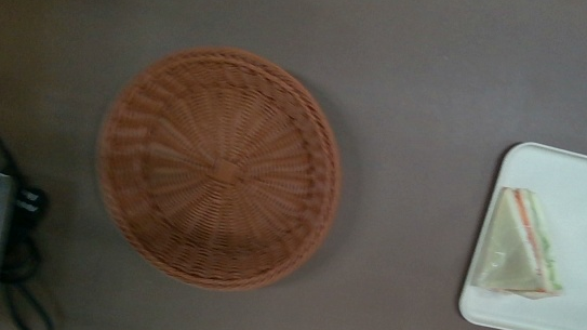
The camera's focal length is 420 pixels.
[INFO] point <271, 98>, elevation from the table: 2 centimetres
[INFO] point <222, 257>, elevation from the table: 2 centimetres
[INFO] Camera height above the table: 56 centimetres
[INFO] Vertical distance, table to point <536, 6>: 0 centimetres
